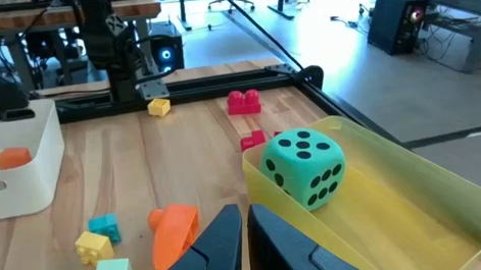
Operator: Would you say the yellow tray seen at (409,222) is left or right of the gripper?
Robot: right
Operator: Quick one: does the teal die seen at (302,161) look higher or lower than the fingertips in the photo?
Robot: higher
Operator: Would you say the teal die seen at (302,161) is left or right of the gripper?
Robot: right
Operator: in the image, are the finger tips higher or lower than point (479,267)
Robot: higher
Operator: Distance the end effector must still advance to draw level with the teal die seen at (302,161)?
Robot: about 10.5 in
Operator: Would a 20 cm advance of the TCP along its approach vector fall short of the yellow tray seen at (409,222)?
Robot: yep
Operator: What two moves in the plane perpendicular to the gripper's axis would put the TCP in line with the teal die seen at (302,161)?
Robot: 3.4 in to the right, 2.9 in down
